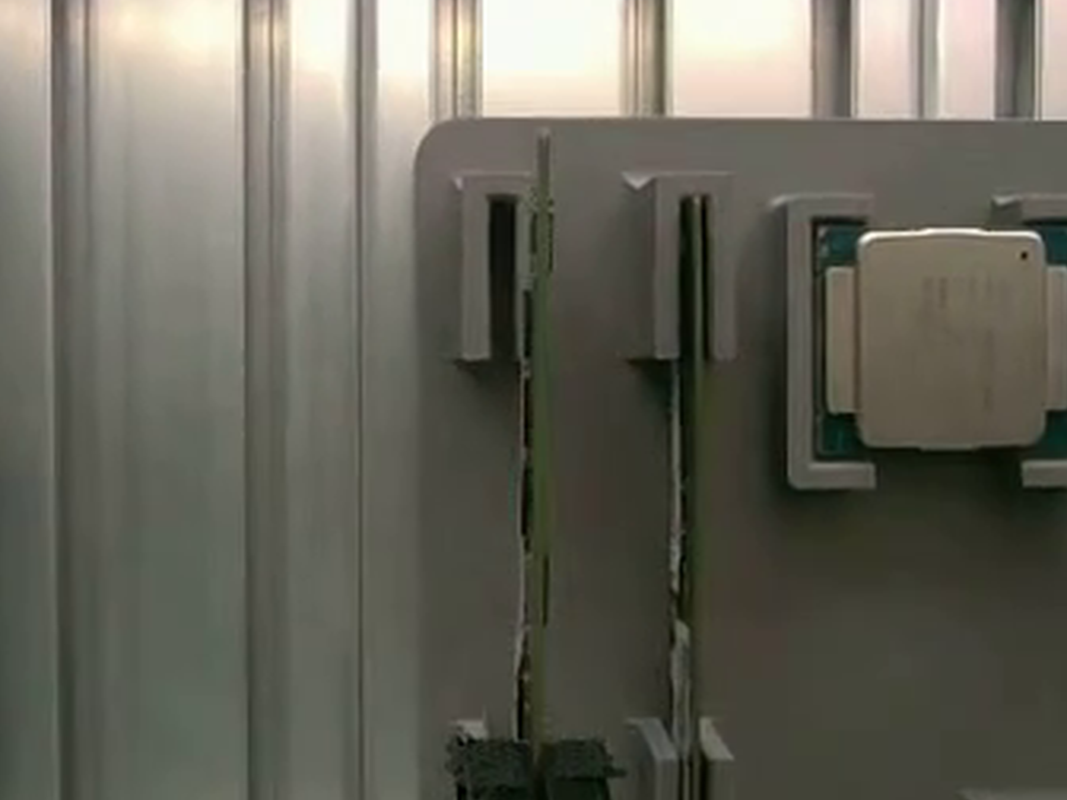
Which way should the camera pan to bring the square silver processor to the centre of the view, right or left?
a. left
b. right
b
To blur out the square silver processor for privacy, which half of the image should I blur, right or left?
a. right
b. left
a
